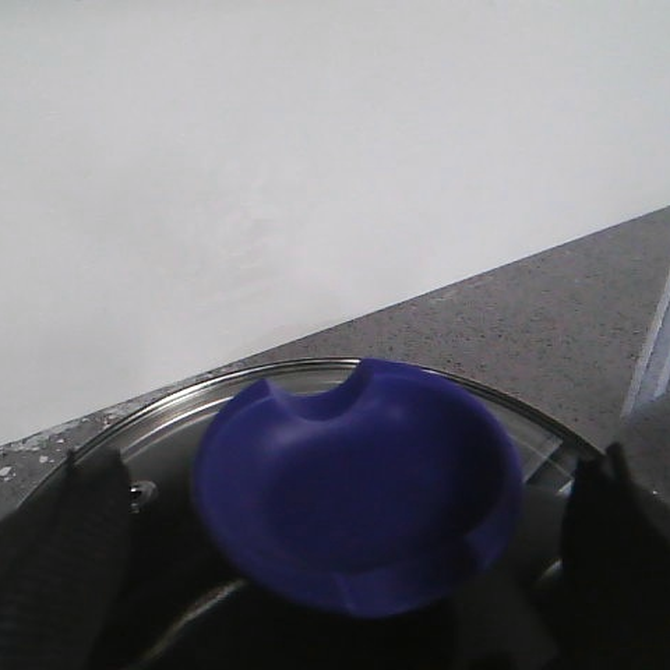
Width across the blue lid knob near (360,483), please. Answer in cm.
5.9

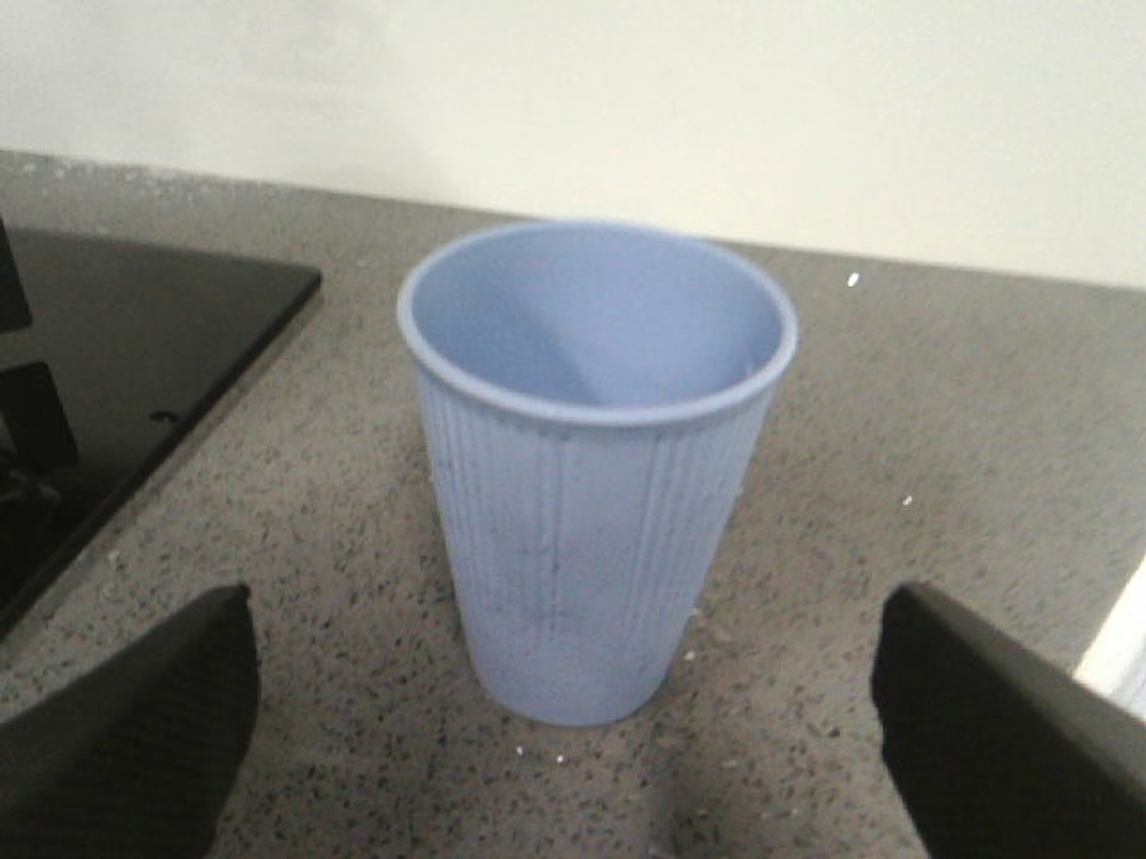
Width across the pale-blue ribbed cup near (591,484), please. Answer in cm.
7.0

